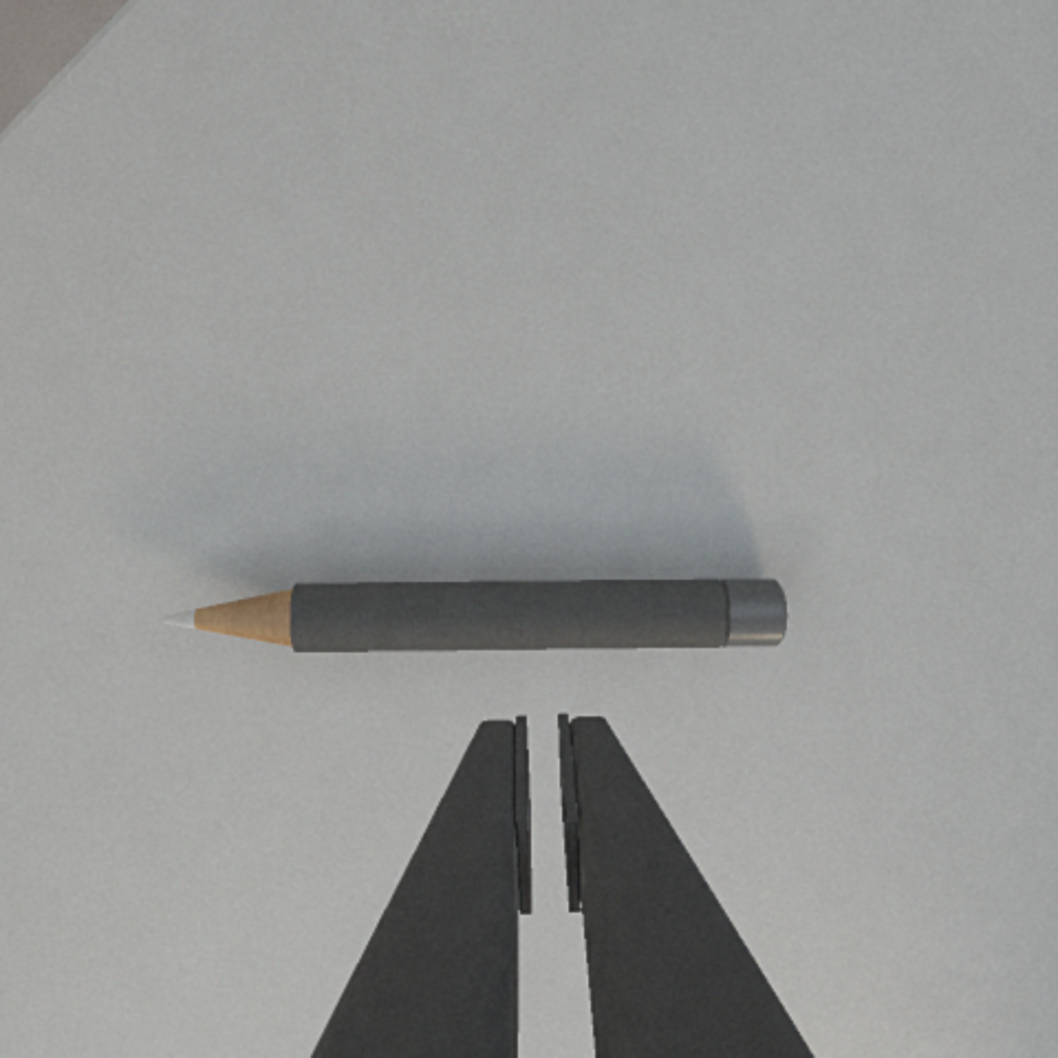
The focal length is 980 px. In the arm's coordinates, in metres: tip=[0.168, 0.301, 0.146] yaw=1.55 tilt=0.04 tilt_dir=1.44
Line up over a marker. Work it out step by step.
Marker: at (505, 616)
Spot straight below the gripper: (519, 544)
Error right in the picture ≈ -0.004 m
Error up in the picture ≈ -0.011 m
Picture right, in the arm's axes = (cos(yaw), sin(yaw)) = (cos(1.55), sin(1.55)) = (0.021, 1.000)
Picture up, in the arm's axes = (-sin(yaw), cos(yaw)) = (-1.000, 0.021)
Move = error right * picture right + error up * picture up = -0.004 * (0.021, 1.000) + (-0.011) * (-1.000, 0.021) = (0.011, -0.004) m
Goal = tip + move = (0.168, 0.301) + (0.011, -0.004) = (0.179, 0.297) m
Length of the move = sqrt(0.011^2 + (-0.004)^2) = 0.012 m
Lined up to begin with (within 0.02 m)? 0.012 < 0.02, so yes
